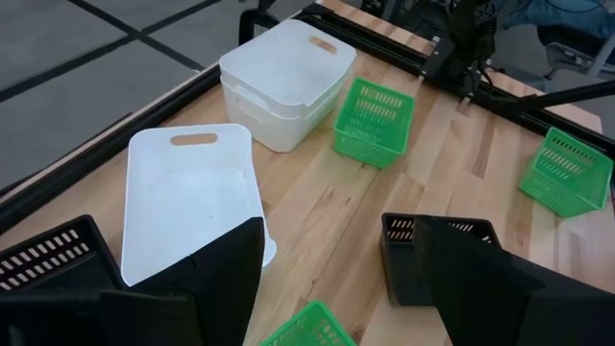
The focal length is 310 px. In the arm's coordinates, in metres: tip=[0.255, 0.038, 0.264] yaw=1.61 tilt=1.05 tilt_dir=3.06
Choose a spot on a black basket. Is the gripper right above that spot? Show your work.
Black basket: at (406, 286)
Where the gripper would land: below the picture
Gap right in the picture ~ 0.174 m
Gap up in the picture ~ 0.088 m
Picture right, in the arm's axes = (cos(yaw), sin(yaw)) = (cos(1.61), sin(1.61)) = (-0.039, 0.999)
Picture up, in the arm's axes = (-sin(yaw), cos(yaw)) = (-0.999, -0.039)
Move = gap right * picture right + gap up * picture up = 0.174 * (-0.039, 0.999) + 0.088 * (-0.999, -0.039) = (-0.095, 0.170) m
Target = tip + move = (0.255, 0.038) + (-0.095, 0.170) = (0.160, 0.208) m
Distance to move = sqrt((-0.095)**2 + 0.170**2) = 0.195 m
Lined up (within 0.02 m)? 0.195 >= 0.02, so no
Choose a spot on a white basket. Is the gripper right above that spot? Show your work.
White basket: at (284, 71)
Where the gripper would land: below the picture
Gap right in the picture ~ -0.015 m
Gap up in the picture ~ 0.339 m
Picture right, in the arm's axes = (cos(yaw), sin(yaw)) = (cos(1.61), sin(1.61)) = (-0.039, 0.999)
Picture up, in the arm's axes = (-sin(yaw), cos(yaw)) = (-0.999, -0.039)
Move = gap right * picture right + gap up * picture up = -0.015 * (-0.039, 0.999) + 0.339 * (-0.999, -0.039) = (-0.338, -0.028) m
Target = tip + move = (0.255, 0.038) + (-0.338, -0.028) = (-0.083, 0.010) m
Distance to move = sqrt((-0.338)**2 + (-0.028)**2) = 0.339 m
Lined up (within 0.02 m)? 0.339 >= 0.02, so no
